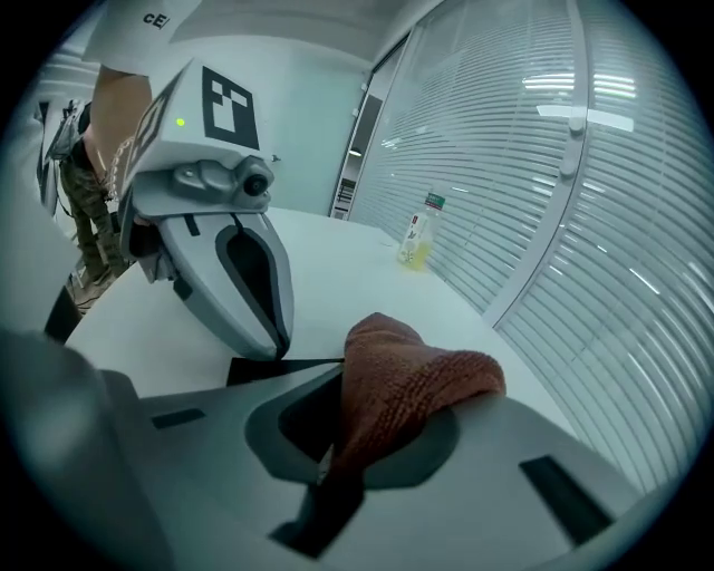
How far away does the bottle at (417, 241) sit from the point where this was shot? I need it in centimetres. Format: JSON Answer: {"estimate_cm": 37.8}
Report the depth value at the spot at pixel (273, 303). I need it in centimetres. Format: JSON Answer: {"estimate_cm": 12.2}
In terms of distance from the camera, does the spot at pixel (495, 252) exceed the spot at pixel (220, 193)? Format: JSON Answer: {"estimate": true}
